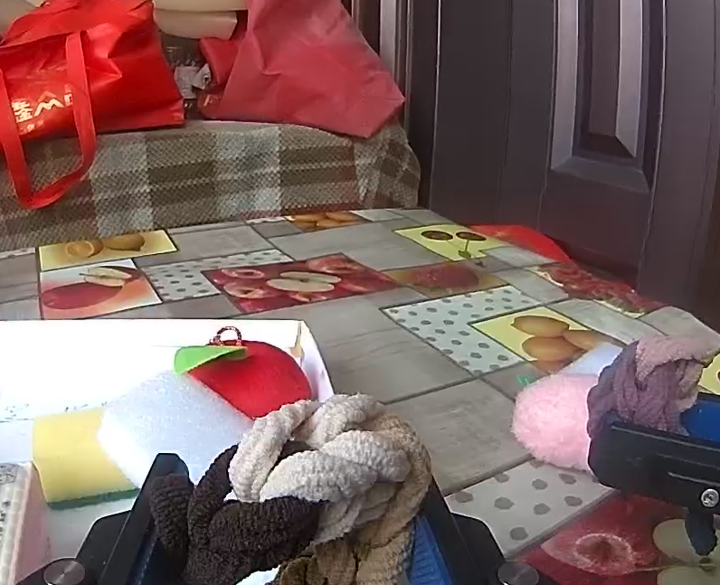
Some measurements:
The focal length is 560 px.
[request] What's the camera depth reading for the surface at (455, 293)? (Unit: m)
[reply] 0.517 metres
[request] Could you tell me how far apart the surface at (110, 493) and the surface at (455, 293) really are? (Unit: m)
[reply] 0.373 metres
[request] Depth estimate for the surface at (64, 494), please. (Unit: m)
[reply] 0.201 metres
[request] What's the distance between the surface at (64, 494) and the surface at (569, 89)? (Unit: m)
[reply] 0.955 metres
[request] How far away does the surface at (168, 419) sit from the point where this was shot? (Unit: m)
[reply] 0.207 metres
